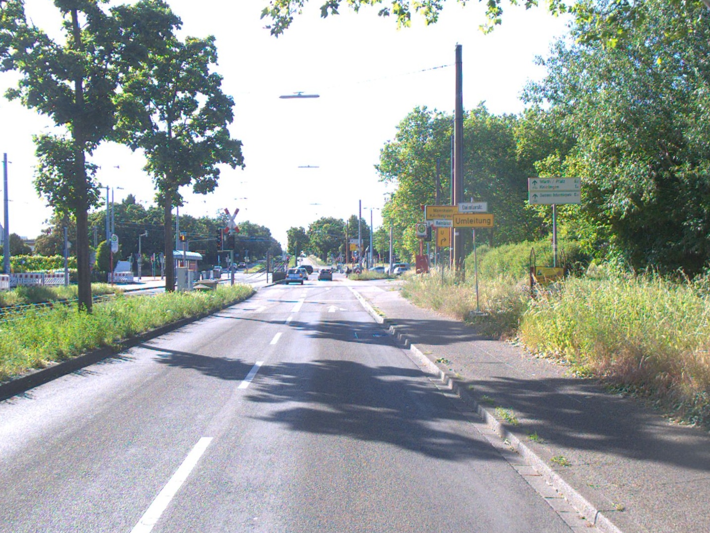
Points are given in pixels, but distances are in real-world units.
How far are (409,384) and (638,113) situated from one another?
13.7m

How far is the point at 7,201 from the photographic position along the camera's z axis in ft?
213

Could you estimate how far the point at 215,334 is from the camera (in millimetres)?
18801

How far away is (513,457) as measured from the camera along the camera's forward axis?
6701 mm

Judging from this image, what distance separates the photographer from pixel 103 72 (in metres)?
16.7

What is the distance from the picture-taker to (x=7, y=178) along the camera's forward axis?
64977 millimetres

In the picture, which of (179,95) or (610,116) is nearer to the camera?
(610,116)

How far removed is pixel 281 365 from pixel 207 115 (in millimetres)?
16352

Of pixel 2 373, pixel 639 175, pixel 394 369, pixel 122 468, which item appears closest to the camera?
pixel 122 468

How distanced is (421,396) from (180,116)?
846 inches

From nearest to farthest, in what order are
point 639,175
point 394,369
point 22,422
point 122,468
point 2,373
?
point 122,468
point 22,422
point 2,373
point 394,369
point 639,175

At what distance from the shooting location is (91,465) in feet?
20.9

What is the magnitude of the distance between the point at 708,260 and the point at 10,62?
59.2 feet

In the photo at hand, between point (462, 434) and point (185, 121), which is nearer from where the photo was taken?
point (462, 434)

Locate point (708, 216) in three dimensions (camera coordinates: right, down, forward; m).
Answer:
(9.62, -1.31, 21.92)

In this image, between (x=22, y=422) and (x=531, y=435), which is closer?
(x=531, y=435)

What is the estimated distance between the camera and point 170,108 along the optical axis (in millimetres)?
27991

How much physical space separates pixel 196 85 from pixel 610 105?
1366 centimetres

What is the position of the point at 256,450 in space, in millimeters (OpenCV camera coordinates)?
(-872, 1544, 7078)

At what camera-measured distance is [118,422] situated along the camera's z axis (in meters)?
8.03

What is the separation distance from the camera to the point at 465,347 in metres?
14.8

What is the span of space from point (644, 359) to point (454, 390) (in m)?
2.42

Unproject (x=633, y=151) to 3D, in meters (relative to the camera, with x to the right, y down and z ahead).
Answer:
(8.32, -3.27, 23.99)
